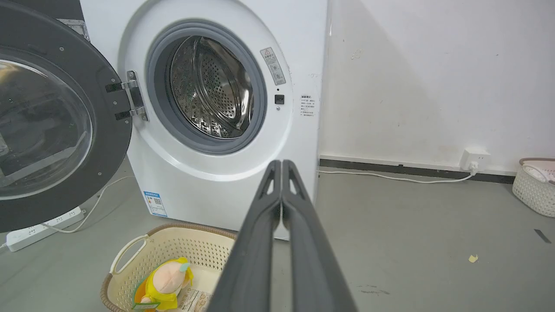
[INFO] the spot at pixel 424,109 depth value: 90.2 cm
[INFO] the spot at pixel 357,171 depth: 110.5 cm
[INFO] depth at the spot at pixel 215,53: 76.9 cm
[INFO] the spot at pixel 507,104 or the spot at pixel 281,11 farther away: The spot at pixel 507,104
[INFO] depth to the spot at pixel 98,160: 54.1 cm
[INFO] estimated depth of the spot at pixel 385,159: 104.8 cm
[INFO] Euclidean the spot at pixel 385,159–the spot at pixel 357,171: 14.5 cm
